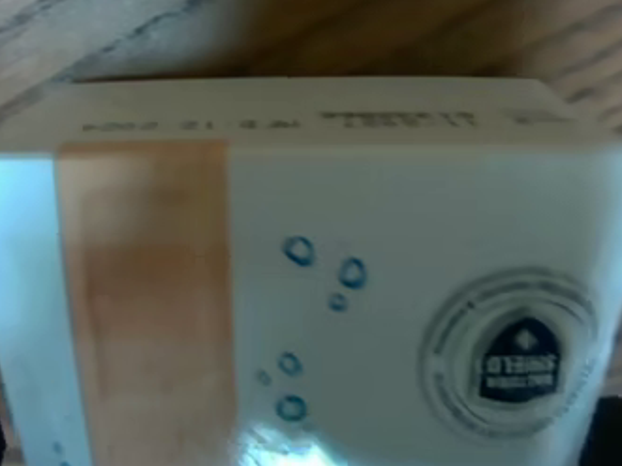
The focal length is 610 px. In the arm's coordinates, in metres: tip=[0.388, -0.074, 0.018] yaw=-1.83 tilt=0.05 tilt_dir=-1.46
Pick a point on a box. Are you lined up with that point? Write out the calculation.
Box: pixel (326, 305)
Where the gripper would land: (280, 431)
Gap right in the image: about 0.005 m
Gap up in the image: about 0.033 m
Image right, in the arm's axes = (cos(yaw), sin(yaw)) = (cos(-1.83), sin(-1.83)) = (-0.256, -0.967)
Image up, in the arm's axes = (-sin(yaw), cos(yaw)) = (0.967, -0.256)
Move = gap right * image right + gap up * image up = 0.005 * (-0.256, -0.967) + 0.033 * (0.967, -0.256) = (0.031, -0.013) m
New position = tip + move = (0.388, -0.074) + (0.031, -0.013) = (0.419, -0.087) m
Distance to move = sqrt(0.031^2 + (-0.013)^2) = 0.034 m
Lined up (within 0.02 m)? 0.034 >= 0.02, so no
